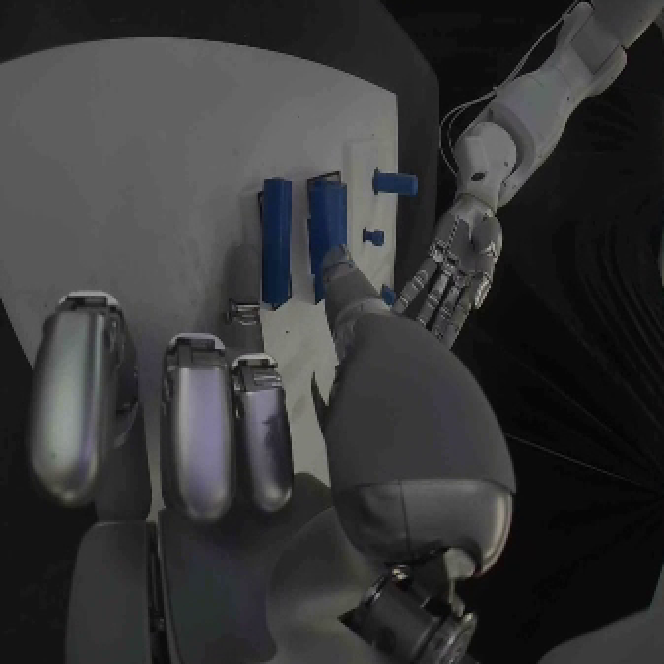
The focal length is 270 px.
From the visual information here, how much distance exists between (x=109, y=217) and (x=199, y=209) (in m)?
0.047

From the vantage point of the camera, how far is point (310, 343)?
238 mm

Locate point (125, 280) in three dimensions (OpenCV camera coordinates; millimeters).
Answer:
(-90, -18, 93)

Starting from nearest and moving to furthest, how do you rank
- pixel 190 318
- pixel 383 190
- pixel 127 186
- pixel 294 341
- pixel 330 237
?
pixel 127 186
pixel 190 318
pixel 330 237
pixel 294 341
pixel 383 190

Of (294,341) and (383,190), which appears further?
(383,190)

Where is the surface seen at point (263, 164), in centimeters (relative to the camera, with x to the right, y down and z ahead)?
(-4.1, -8.4, 14.8)

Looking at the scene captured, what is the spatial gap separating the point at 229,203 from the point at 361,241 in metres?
0.174

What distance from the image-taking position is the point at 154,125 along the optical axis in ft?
0.286

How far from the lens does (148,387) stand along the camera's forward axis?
0.112 meters

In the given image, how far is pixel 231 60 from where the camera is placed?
111 mm

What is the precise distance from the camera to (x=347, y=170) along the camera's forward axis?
23.1 centimetres

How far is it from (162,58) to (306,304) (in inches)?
6.86

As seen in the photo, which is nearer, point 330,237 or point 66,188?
point 66,188

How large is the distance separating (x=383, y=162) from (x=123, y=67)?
0.951 feet

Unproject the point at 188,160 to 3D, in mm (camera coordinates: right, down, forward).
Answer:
(-69, -68, 106)

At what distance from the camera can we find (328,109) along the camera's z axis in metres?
0.193

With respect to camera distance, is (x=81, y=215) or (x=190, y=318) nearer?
(x=81, y=215)

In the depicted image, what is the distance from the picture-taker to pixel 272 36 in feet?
0.426

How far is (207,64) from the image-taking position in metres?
0.100

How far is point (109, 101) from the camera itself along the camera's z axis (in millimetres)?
67

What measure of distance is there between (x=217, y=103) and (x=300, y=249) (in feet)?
0.346

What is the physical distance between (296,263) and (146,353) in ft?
0.401

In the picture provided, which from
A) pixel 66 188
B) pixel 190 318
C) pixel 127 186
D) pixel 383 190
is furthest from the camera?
pixel 383 190
